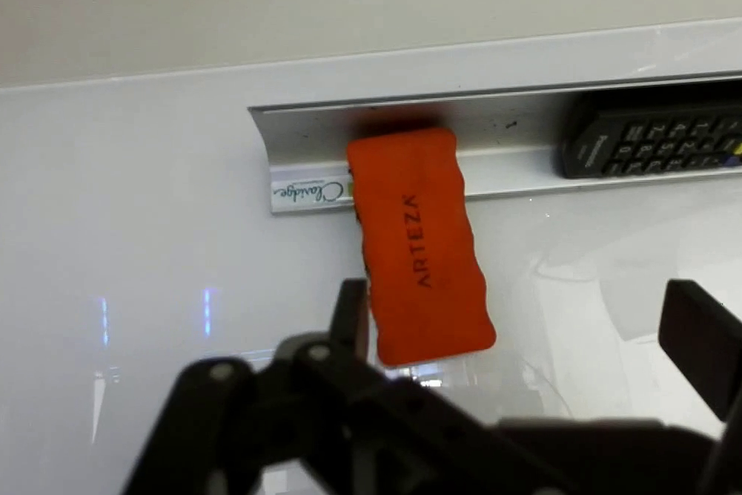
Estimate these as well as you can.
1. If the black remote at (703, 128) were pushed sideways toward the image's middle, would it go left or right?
Left
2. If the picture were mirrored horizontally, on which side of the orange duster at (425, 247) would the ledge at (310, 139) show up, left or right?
Right
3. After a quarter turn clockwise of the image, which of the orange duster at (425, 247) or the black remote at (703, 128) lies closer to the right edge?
The black remote
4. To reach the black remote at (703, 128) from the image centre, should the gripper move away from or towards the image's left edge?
Away from
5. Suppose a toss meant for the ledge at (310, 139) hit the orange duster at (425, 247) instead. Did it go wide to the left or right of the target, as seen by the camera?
Right
